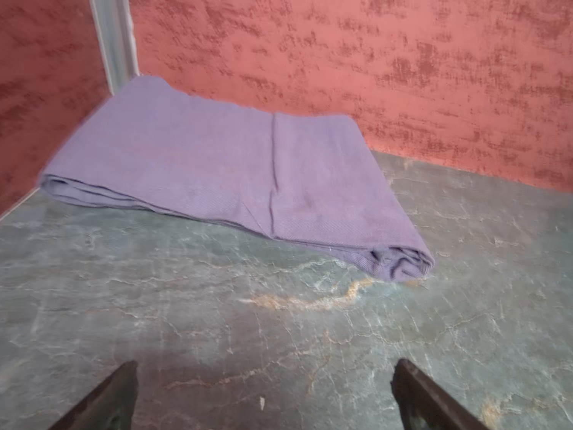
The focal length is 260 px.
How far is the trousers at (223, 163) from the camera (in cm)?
25.8
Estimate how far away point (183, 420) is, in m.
0.144
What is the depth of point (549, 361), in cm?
20.8
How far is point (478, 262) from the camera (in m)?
0.277
